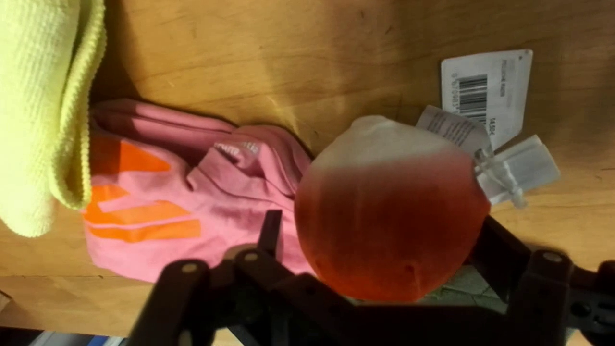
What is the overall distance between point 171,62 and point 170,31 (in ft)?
0.052

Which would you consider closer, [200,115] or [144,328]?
[144,328]

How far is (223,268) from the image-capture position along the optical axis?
11.7cm

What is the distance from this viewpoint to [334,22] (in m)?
0.146

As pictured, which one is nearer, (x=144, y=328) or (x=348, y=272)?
(x=144, y=328)

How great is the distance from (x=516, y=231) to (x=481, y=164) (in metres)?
0.090

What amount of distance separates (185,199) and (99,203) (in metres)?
0.068

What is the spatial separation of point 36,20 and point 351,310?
0.488 feet

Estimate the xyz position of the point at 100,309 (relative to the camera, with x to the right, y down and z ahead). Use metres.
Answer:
(-0.263, 0.169, 0.445)

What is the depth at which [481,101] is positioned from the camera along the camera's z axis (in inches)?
6.01

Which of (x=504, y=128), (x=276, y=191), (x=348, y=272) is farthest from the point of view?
(x=276, y=191)

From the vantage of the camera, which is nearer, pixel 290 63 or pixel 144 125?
pixel 290 63

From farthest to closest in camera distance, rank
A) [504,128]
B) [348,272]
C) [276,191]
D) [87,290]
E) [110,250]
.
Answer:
1. [87,290]
2. [110,250]
3. [276,191]
4. [504,128]
5. [348,272]

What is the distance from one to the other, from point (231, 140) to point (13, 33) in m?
0.090

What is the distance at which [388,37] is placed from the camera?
0.144 meters

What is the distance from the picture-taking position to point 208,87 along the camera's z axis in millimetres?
181

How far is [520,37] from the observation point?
13.4 cm

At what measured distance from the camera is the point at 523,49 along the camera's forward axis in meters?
0.136

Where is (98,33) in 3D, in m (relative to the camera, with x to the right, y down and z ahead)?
(-0.091, -0.061, 0.152)

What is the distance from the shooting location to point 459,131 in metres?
0.159

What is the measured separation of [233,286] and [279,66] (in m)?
0.102

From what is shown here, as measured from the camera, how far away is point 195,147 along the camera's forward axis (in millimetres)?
191

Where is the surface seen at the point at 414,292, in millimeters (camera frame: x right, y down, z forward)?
(38, 42, 126)
